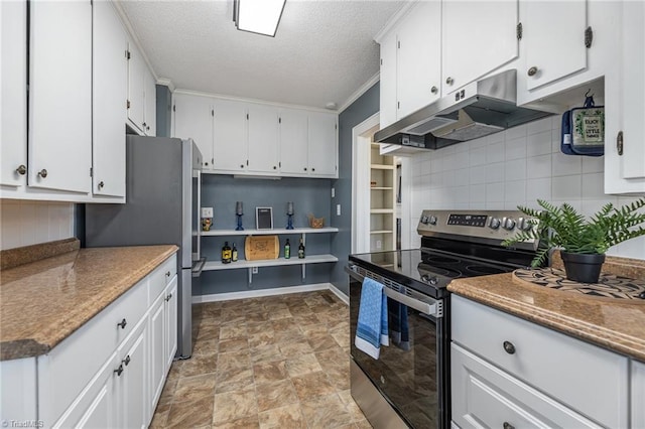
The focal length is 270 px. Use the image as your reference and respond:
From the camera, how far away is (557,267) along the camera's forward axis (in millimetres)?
1215

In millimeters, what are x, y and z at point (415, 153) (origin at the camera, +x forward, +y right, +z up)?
(2070, 709, 464)

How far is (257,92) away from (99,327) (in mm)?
2768

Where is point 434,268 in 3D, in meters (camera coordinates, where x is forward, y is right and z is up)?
(1.30, 0.54, -0.26)

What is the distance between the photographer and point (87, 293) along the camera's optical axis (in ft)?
2.87

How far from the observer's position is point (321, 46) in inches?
85.7

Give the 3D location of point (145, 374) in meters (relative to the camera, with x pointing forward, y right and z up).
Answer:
(1.29, -0.84, -0.76)

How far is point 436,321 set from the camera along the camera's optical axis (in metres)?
1.02

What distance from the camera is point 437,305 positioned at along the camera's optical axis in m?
1.02

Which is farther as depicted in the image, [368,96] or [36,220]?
[368,96]

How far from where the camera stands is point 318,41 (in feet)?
6.92

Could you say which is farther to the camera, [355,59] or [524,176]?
[355,59]

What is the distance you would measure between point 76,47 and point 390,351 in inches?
82.5

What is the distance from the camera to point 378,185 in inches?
150

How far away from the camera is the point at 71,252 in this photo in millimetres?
1718

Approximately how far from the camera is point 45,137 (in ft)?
3.56

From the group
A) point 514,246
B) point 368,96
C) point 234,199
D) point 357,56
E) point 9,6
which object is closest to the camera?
point 9,6

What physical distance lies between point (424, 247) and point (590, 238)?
1.01m

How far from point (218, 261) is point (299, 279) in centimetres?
109

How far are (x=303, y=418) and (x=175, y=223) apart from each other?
155cm

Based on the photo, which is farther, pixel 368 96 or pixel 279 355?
pixel 368 96

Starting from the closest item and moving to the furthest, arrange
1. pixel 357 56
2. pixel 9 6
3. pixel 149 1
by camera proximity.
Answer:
pixel 9 6, pixel 149 1, pixel 357 56

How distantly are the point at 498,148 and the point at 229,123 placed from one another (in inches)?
108
